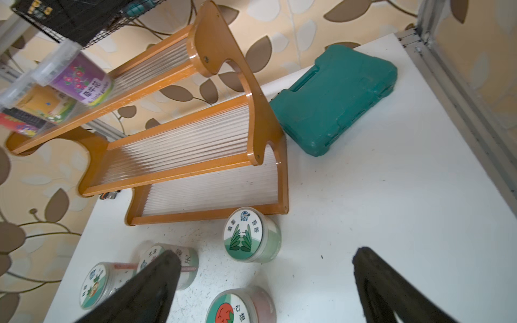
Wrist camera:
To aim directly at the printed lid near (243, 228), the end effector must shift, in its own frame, down.
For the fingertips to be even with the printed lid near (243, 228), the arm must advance 6.6 inches.
